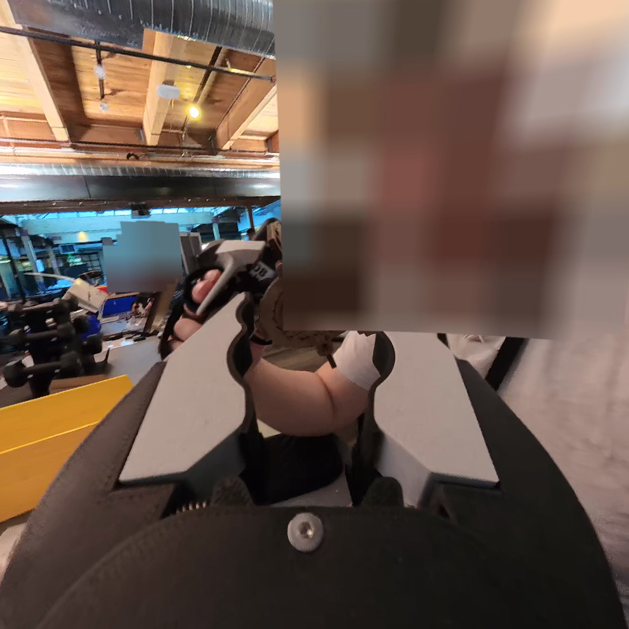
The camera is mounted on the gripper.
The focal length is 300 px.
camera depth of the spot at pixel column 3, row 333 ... 470 centimetres
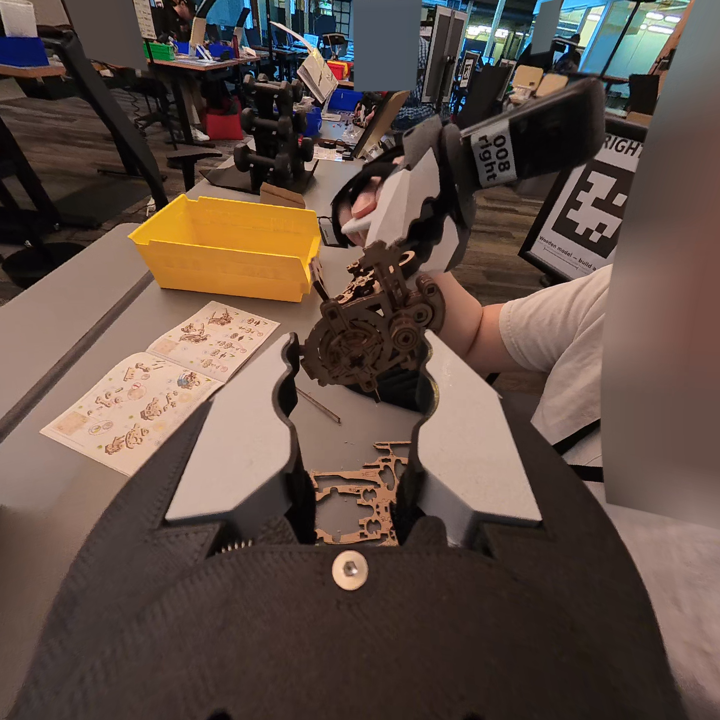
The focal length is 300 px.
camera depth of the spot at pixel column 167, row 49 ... 301 centimetres
